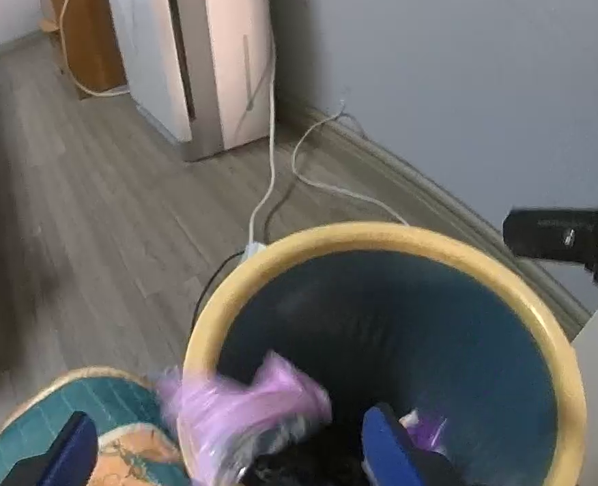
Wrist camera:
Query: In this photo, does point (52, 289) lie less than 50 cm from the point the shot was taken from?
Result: no
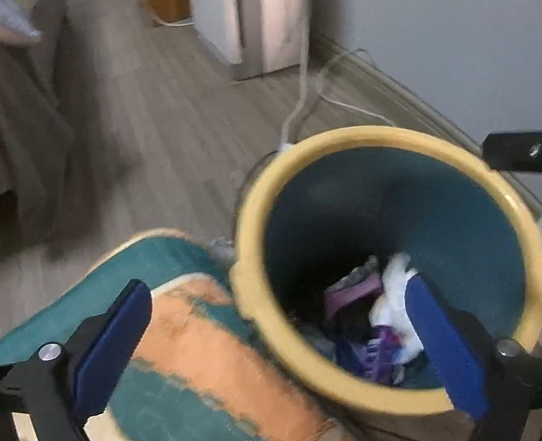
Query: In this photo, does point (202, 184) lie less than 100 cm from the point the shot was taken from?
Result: yes
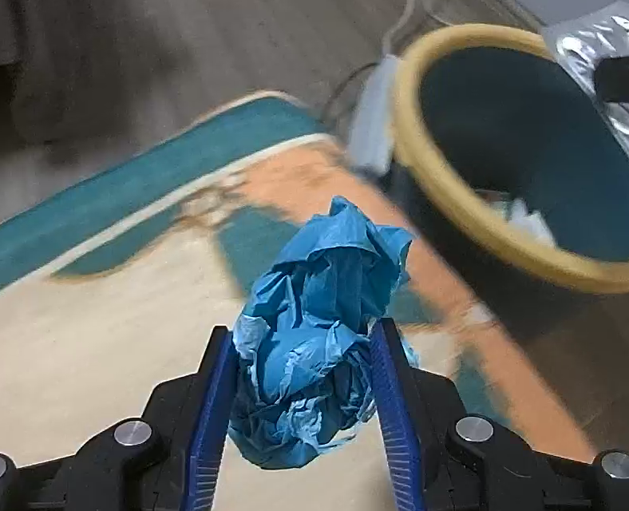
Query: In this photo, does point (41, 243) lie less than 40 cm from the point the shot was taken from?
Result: yes
